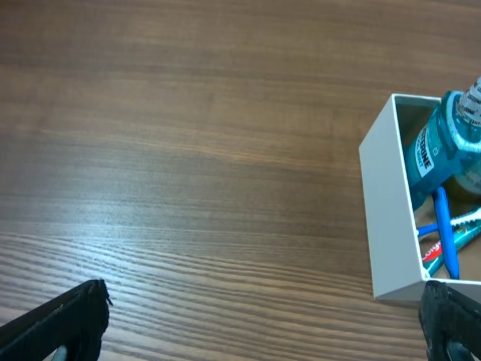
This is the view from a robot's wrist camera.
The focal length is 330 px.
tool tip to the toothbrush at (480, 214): 32.2 centimeters
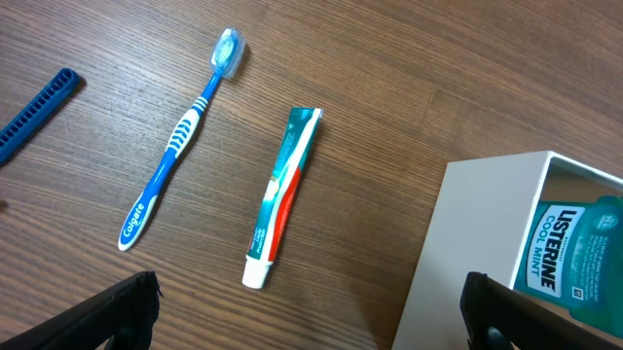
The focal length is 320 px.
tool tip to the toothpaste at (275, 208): 14.2 centimeters
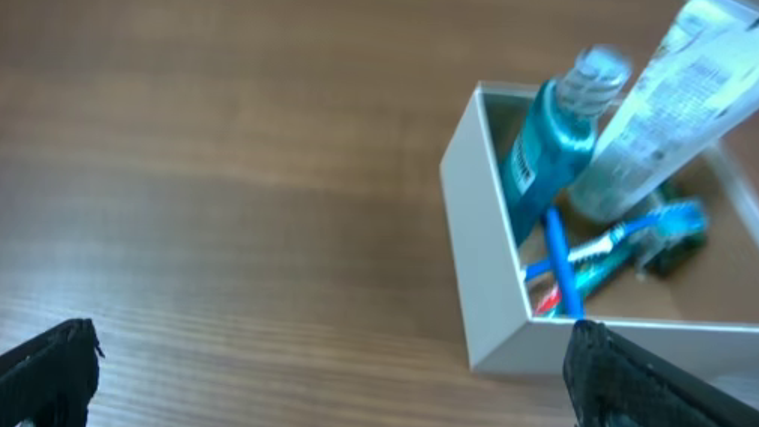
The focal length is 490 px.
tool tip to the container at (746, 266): 37.5 centimeters
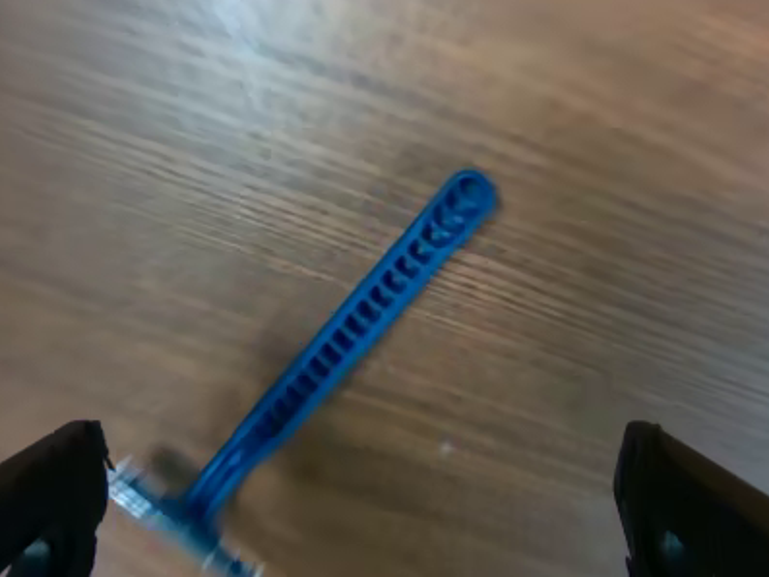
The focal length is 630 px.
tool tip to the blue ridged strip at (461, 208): 6.2 centimeters
